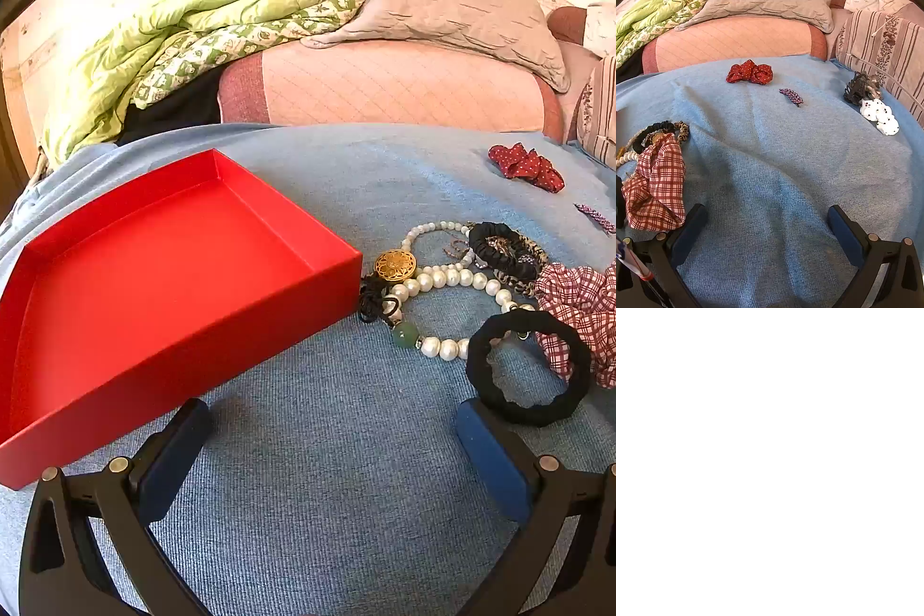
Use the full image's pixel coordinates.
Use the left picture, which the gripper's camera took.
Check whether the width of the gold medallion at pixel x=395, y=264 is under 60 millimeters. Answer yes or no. Yes
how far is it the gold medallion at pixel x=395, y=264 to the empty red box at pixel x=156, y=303 142 millimeters
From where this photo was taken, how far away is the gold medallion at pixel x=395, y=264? 161 millimeters
